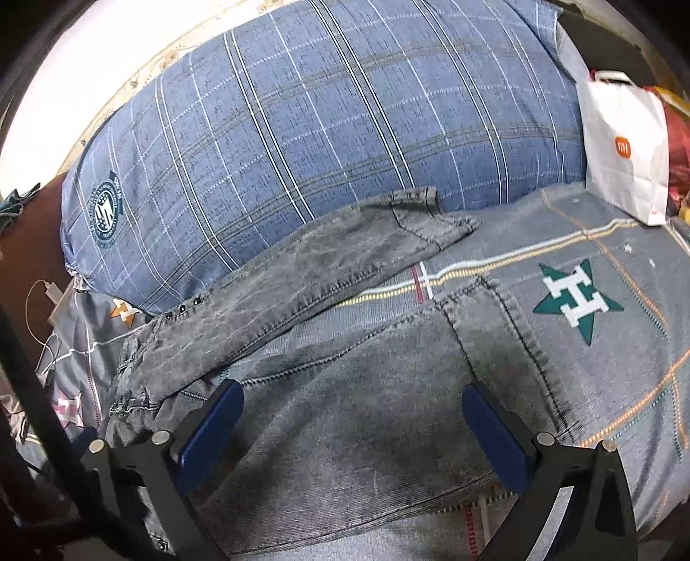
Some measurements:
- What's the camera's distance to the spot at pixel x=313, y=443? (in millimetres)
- 179 mm
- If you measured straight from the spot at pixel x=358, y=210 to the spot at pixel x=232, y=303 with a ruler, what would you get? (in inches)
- 8.7 in
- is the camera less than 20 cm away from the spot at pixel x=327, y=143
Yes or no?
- No
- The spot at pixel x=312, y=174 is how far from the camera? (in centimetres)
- 33.3 cm
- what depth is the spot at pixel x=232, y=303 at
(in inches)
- 13.9 in
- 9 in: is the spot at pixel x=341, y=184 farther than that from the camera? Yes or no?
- Yes
